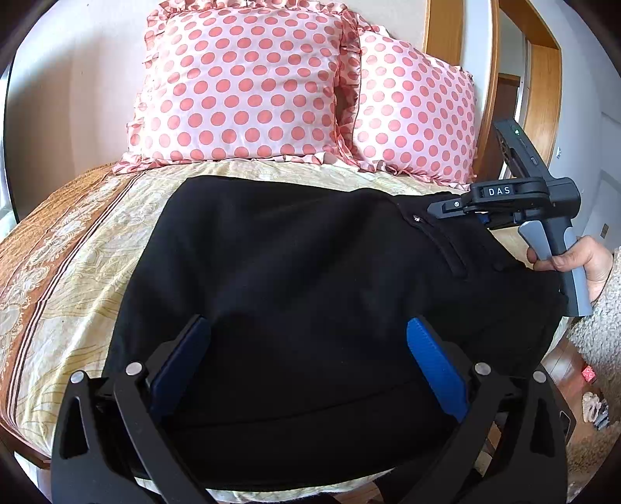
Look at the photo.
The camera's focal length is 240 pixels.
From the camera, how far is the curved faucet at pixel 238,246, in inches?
can't see any curved faucet
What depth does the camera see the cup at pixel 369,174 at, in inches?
not in this picture
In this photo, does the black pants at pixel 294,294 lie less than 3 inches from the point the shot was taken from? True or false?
false
